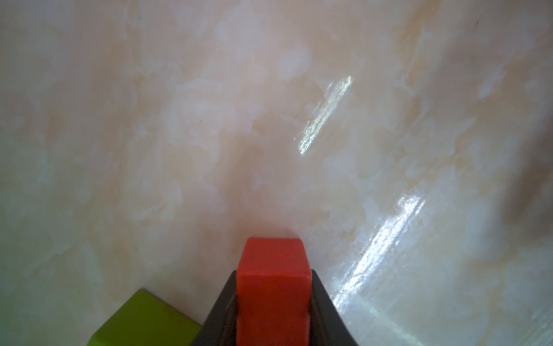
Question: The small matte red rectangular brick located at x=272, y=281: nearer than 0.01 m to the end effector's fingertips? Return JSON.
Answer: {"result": false}

